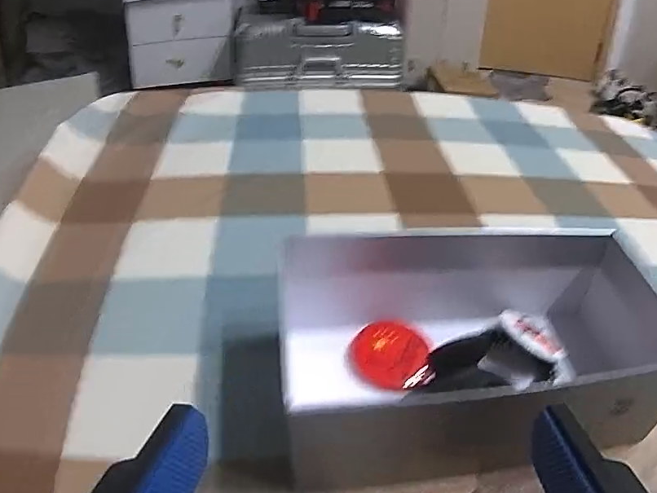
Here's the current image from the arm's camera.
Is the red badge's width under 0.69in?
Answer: no
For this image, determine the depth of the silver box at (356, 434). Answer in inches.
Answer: 6.7
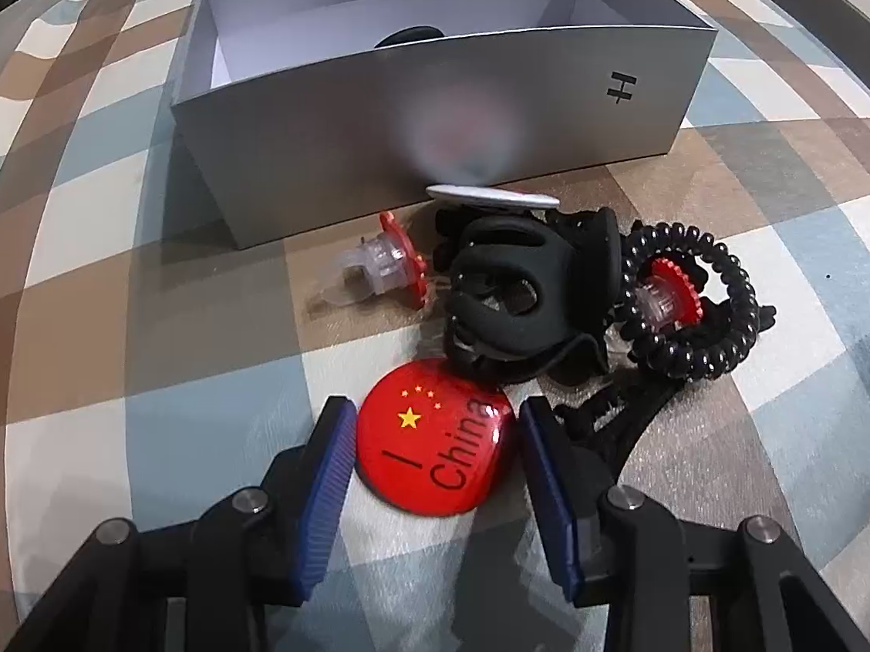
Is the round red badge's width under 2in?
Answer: yes
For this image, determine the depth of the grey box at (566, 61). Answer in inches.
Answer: 5.1
